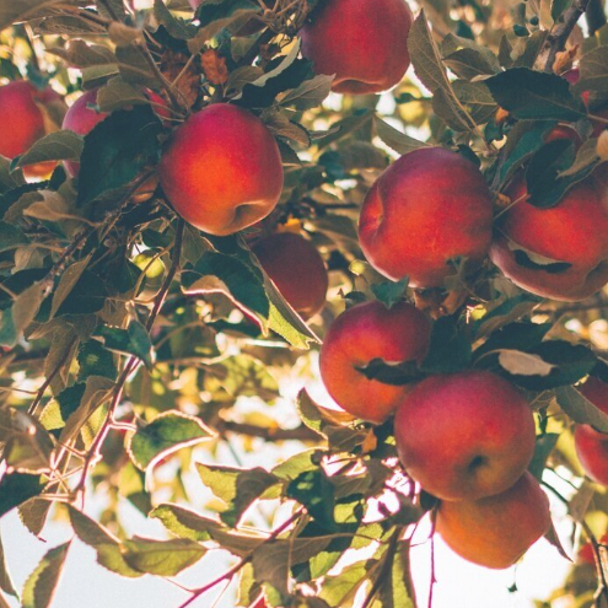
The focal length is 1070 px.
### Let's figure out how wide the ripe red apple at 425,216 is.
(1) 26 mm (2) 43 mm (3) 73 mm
3

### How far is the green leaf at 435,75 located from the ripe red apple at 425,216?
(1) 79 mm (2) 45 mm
1

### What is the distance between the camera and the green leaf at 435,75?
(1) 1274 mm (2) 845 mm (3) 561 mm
3

